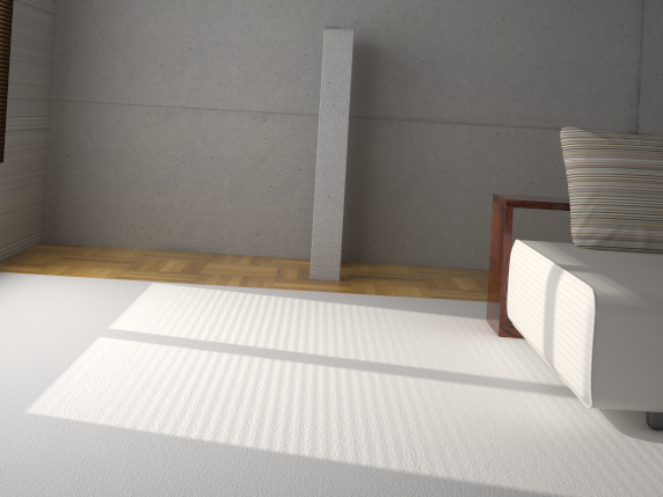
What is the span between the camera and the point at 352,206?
7.80 m

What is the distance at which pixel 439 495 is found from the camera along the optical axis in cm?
319

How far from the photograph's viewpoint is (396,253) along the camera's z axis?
7.85 meters

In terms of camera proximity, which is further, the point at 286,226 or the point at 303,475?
the point at 286,226

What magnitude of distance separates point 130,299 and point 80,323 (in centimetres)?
71

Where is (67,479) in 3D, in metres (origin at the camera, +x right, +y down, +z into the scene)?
(-0.77, 0.67, 3.11)

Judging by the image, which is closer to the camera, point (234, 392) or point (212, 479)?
point (212, 479)

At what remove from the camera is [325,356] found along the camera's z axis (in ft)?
15.8

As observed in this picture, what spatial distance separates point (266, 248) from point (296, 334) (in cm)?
266

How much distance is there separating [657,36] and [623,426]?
14.7 feet

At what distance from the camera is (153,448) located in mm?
3415

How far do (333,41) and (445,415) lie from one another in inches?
133

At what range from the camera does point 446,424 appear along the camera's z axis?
12.8 feet

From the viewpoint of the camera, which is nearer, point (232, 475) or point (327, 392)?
point (232, 475)

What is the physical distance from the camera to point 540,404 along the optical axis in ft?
13.9

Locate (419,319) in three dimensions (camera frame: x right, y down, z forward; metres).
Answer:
(0.48, 0.38, 5.82)

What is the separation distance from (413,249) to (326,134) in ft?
4.79

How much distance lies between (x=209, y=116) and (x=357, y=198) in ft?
4.22

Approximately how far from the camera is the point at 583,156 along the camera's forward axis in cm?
528

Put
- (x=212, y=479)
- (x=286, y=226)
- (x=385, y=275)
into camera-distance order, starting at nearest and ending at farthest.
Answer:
1. (x=212, y=479)
2. (x=385, y=275)
3. (x=286, y=226)

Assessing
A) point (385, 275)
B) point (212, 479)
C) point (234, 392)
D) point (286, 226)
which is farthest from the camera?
point (286, 226)

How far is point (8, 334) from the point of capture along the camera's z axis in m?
4.83

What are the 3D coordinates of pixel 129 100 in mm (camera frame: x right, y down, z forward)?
(-1538, -1120, 7678)
